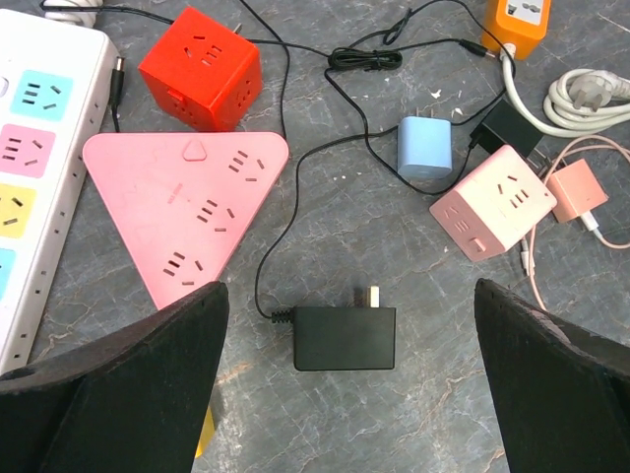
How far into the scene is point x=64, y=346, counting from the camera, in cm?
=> It's 31 cm away.
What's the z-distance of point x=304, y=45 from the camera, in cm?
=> Depth: 37 cm.
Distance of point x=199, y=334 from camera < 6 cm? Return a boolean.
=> False
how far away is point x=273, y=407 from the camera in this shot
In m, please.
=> It's about 0.31 m away.
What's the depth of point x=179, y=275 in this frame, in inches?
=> Approximately 12 in.
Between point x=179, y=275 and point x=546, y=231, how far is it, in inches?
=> Estimated: 12 in.
